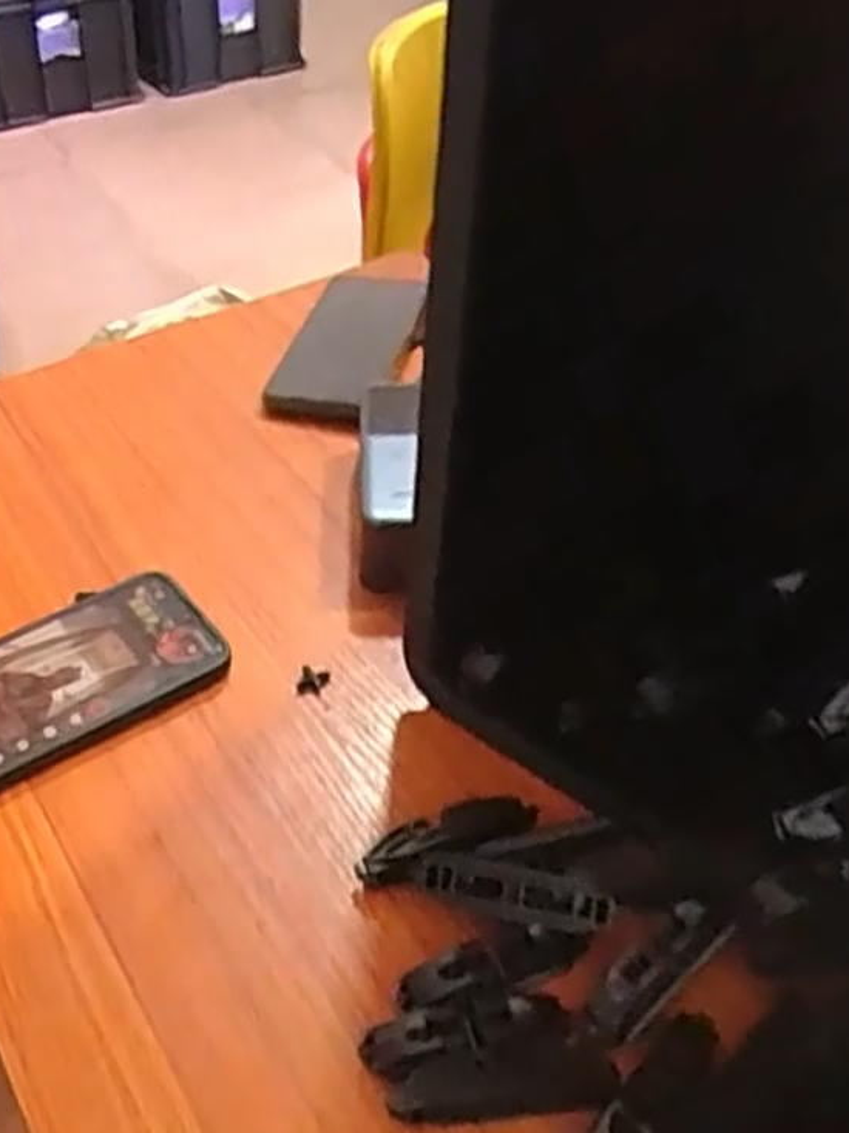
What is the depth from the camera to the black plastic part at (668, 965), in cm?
42.2
